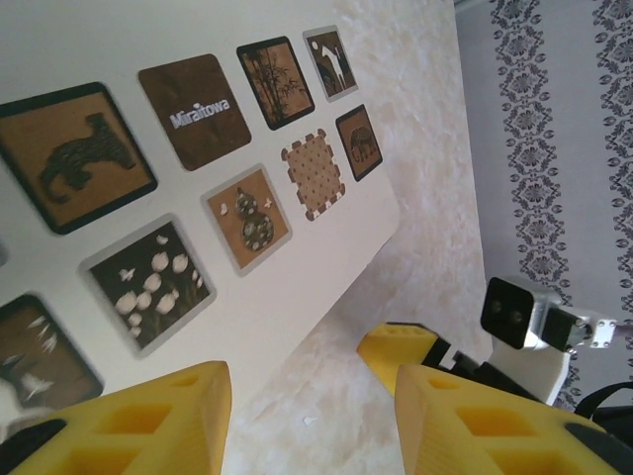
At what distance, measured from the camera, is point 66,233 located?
117mm

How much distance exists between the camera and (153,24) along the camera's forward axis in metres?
0.142

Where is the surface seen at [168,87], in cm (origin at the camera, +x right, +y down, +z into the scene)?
(-5.3, -5.7, 14.5)

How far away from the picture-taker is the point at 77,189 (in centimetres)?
12.0

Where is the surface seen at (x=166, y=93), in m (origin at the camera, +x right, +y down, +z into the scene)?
(-0.053, -0.055, 0.144)

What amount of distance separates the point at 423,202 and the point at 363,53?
0.188 meters

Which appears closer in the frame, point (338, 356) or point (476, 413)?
point (476, 413)

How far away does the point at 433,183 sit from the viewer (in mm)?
512

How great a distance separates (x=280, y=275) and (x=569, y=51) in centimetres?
64.3

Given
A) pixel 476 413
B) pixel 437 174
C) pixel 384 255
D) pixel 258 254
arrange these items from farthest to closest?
1. pixel 437 174
2. pixel 384 255
3. pixel 258 254
4. pixel 476 413

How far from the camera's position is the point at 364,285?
37.9 cm

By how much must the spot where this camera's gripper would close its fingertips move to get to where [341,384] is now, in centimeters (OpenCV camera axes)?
(2.7, 9.3, 24.9)

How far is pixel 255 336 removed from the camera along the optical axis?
168 mm

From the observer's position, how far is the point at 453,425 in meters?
0.064

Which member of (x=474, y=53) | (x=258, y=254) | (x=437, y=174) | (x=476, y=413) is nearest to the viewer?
(x=476, y=413)

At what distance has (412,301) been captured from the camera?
44.8 centimetres

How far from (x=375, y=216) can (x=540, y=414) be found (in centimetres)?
18.3

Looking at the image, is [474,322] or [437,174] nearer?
[437,174]

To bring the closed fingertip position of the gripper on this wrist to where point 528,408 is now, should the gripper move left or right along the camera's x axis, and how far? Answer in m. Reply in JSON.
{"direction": "right", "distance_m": 0.038}

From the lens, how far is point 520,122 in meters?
0.634

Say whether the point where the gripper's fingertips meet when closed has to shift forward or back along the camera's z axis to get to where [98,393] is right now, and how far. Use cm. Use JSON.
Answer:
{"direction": "forward", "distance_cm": 2.7}

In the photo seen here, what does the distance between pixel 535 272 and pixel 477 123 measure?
27.4cm

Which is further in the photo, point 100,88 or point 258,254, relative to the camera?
point 258,254

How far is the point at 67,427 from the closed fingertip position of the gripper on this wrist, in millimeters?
51

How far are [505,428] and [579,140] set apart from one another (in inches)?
26.08

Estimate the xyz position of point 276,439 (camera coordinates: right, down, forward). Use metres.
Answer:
(-0.025, 0.146, 0.284)

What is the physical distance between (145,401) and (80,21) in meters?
0.121
